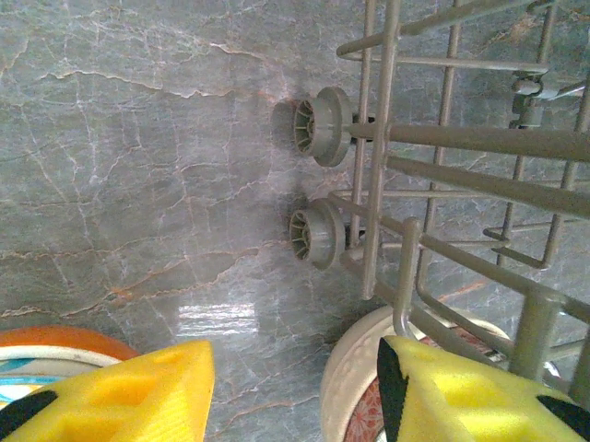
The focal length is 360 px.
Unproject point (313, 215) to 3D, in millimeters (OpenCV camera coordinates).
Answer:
(11, -3, 172)

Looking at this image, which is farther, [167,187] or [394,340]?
[167,187]

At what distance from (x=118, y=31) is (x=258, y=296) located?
0.463 feet

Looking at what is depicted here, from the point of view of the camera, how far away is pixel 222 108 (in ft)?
0.555

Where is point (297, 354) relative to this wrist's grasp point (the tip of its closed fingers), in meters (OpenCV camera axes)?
(0.003, 0.046, 0.127)

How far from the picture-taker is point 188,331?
0.631 feet

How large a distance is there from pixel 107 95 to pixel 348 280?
0.519 feet

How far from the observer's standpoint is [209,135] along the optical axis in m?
0.171

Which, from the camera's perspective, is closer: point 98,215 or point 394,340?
point 394,340

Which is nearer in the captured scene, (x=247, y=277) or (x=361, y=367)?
(x=361, y=367)

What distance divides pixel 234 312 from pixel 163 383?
0.433 feet

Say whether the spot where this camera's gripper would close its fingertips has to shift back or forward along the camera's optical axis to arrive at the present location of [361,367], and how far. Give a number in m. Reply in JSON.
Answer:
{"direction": "forward", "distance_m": 0.073}

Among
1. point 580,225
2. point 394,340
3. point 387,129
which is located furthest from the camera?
point 580,225

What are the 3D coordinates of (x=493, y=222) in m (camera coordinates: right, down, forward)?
(0.141, 0.000, 0.249)

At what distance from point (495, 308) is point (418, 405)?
25.1 centimetres

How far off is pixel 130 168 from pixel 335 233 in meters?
0.097

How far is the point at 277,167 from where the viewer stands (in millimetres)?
186

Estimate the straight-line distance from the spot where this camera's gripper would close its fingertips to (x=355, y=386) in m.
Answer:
0.086

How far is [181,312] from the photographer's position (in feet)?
0.617

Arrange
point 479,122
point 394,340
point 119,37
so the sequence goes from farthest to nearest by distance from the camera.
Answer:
point 479,122, point 119,37, point 394,340

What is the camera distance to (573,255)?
290 millimetres

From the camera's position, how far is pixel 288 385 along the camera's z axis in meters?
0.224

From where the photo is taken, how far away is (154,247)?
0.175m

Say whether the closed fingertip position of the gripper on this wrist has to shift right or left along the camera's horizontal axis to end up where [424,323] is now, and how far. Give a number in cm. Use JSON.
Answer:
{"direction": "right", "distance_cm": 3.7}

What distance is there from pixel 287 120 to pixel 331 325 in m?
0.125

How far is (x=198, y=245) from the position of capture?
18.2cm

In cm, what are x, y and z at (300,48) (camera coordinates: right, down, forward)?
(0.5, -8.4, 17.4)
